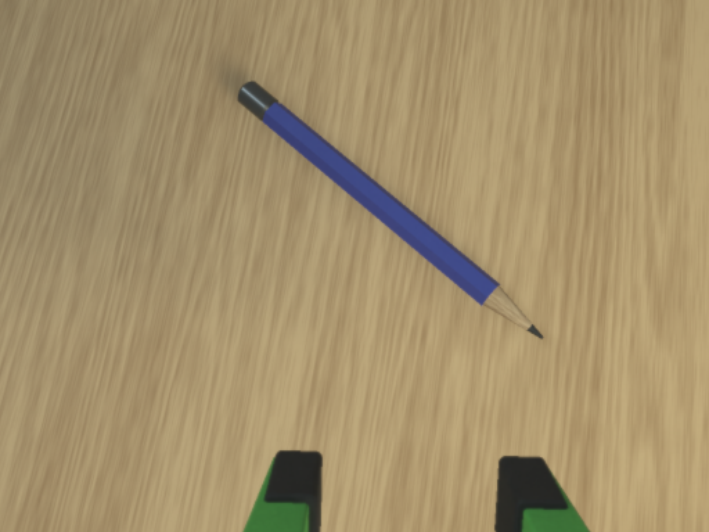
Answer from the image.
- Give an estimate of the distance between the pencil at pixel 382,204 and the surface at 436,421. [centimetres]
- 6.3 cm
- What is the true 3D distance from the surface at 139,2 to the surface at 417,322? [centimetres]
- They're about 14.1 cm apart.
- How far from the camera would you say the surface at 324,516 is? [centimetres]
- Depth: 20.7 cm.
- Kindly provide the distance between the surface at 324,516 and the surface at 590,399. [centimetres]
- About 7.9 cm.
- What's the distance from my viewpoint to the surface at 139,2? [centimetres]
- It's roughly 25.3 cm from the lens.
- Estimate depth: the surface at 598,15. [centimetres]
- Close to 24.1 cm.
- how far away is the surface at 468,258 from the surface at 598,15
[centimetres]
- Close to 9.3 cm.
